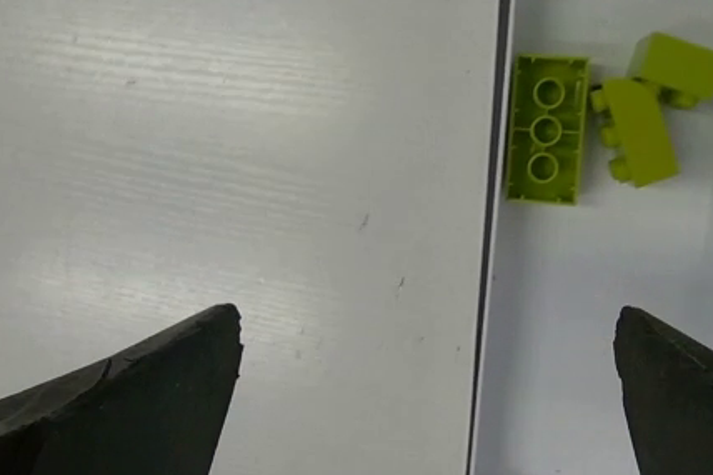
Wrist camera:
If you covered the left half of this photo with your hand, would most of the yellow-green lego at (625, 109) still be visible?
yes
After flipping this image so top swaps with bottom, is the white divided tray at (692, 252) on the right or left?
right
